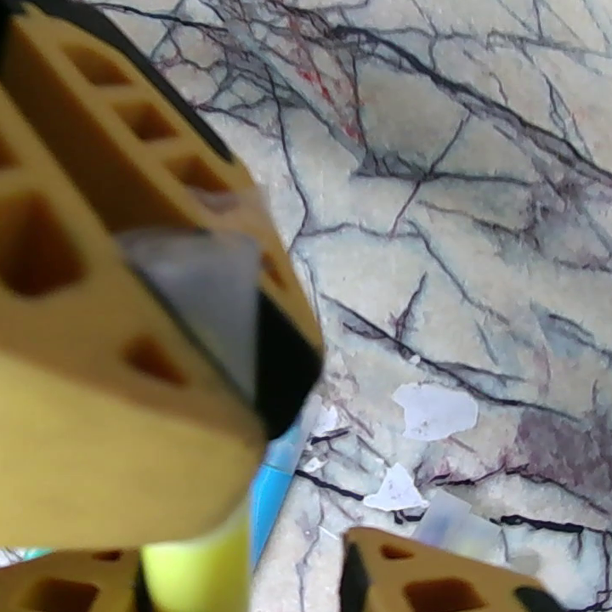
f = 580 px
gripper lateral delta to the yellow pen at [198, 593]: left: 1.0 cm
